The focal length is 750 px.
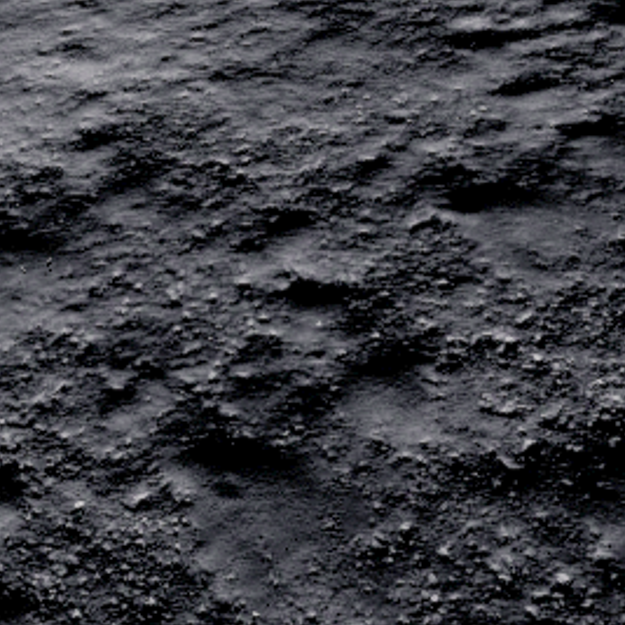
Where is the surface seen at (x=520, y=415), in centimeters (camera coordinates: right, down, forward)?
(185, 84, 743)

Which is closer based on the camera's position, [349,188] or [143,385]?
[143,385]

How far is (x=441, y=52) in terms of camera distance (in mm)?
10466

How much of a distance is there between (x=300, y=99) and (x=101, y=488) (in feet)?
18.8

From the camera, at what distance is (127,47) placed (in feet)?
37.6

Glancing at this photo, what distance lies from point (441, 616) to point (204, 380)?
2913 mm

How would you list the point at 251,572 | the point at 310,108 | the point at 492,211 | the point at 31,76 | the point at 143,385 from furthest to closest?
the point at 31,76, the point at 310,108, the point at 492,211, the point at 143,385, the point at 251,572

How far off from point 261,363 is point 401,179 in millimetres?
2937

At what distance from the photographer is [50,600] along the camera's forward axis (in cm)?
686

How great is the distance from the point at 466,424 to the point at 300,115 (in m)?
4.73

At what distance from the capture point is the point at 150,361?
26.4 ft

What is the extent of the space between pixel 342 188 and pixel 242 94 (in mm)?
2459

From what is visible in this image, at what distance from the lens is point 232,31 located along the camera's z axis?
11441 millimetres

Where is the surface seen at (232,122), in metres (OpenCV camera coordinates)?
(-1.11, -2.64, 10.06)

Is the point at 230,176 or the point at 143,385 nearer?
the point at 143,385

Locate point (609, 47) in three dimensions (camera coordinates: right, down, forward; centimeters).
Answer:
(399, -360, 1006)

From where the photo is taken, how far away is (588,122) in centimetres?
935

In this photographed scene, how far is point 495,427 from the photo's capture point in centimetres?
739

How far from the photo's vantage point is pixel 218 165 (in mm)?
9573

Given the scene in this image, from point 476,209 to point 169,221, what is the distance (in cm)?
364

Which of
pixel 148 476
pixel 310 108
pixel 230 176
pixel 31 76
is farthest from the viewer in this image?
pixel 31 76

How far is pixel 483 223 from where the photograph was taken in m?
8.68

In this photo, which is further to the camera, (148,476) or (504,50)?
(504,50)
